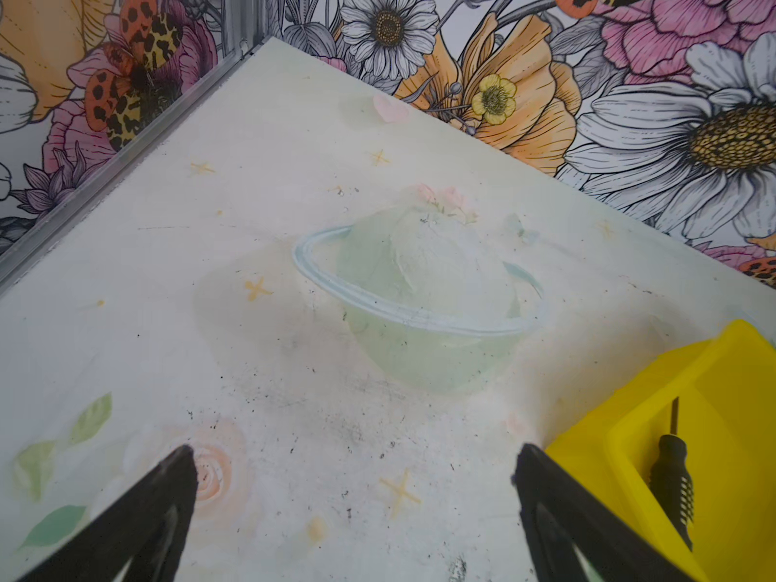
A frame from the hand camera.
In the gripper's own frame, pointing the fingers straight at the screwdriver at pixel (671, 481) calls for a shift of 9.9 in to the right and 6.5 in down.
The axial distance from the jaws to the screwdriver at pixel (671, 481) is 4.1 in.
